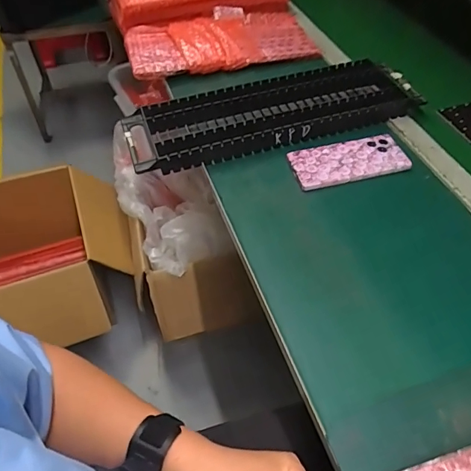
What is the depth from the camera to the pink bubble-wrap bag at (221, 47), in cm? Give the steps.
Edge pixels: (127, 56), (300, 25)
Real size across the line of sight ≈ 33.2 cm
Size in pixels = √((300 − 127)² + (56 − 25)²) = 176 px
Focal length ≈ 430 px
Depth = focal length × real size / size in pixels = 430 × 33.2 / 176 = 81.1 cm
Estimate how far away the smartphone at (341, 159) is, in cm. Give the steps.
Edge pixels: (293, 174), (404, 152)
Real size across the line of sight ≈ 16.1 cm
Size in pixels = √((404 − 293)² + (174 − 152)²) = 113 px
Depth = focal length × real size / size in pixels = 430 × 16.1 / 113 = 61.3 cm
